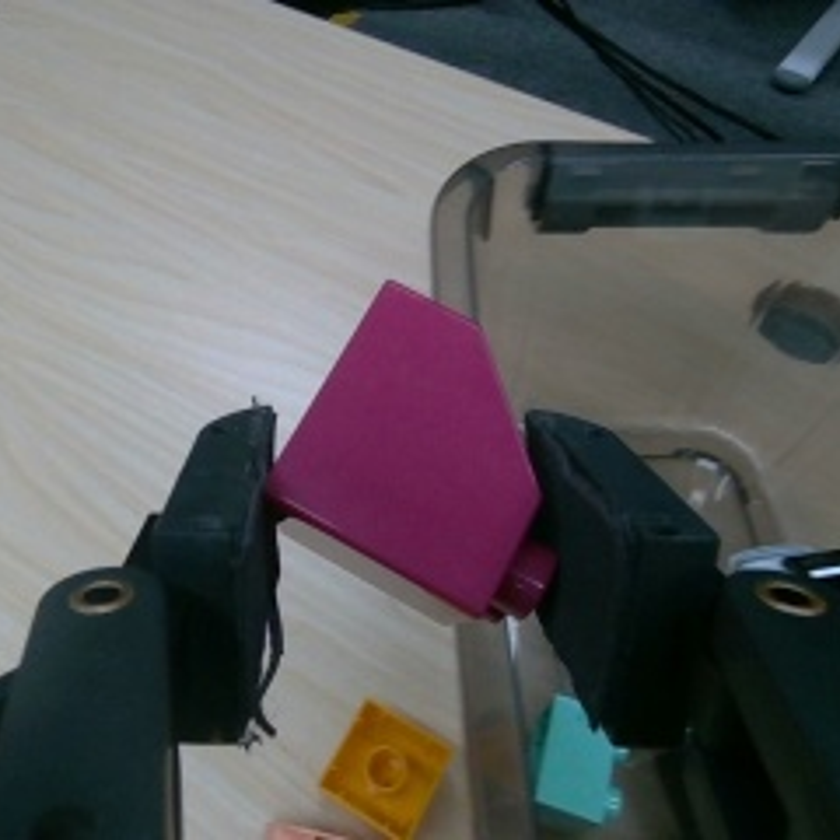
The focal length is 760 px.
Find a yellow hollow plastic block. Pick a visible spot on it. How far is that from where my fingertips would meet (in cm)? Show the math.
Where the fingertips would meet: at (394, 463), depth: about 11.2 cm
Yellow hollow plastic block: at (383, 771), depth: about 23.5 cm
Forward = object depth - fingertip depth = 23.5 - 11.2 = 12.3 cm
Right of the fingertips: about 0.6 cm
Down from the fingertips: about 10.3 cm
Straight-line distance = sqrt(forward^2 + right^2 + down^2) = sqrt(12.3^2 + 0.6^2 + 10.3^2) = 16.1 cm
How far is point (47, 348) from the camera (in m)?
0.355
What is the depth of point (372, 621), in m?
0.280
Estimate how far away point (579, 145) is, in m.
0.226
